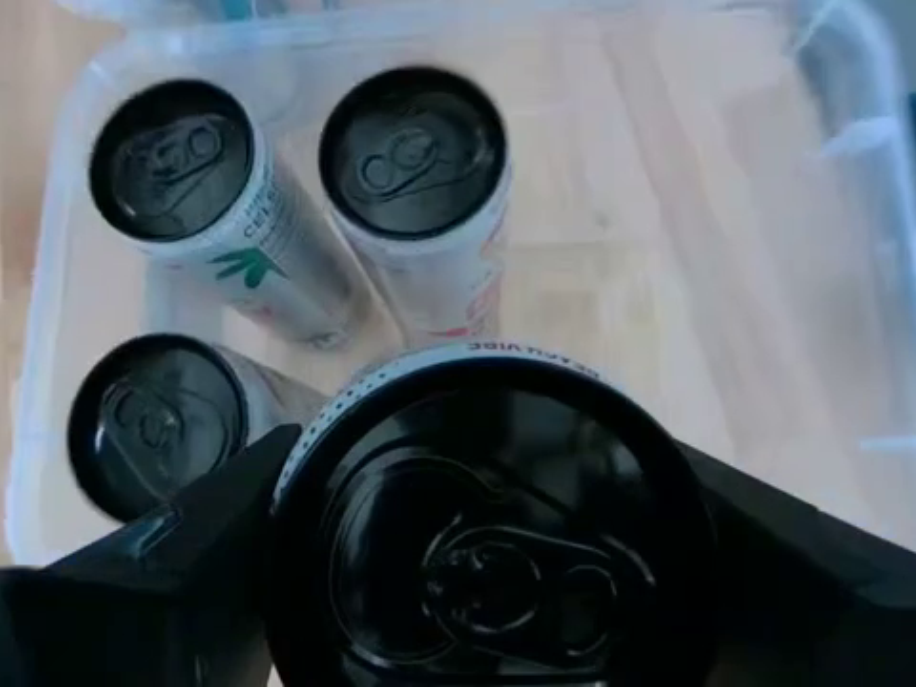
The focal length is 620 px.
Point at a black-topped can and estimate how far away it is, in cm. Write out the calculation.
Pixel: (197, 191)
Edges: (185, 270), (287, 168)
Size in the image = √((287 − 185)² + (270 − 168)²) = 144 px
True size ≈ 4.8 cm
Depth = focal length × true size / size in the image = 620 × 4.8 / 144 = 20.7 cm
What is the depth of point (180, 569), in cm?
6.2
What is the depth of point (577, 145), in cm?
34.1
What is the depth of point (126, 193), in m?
0.195
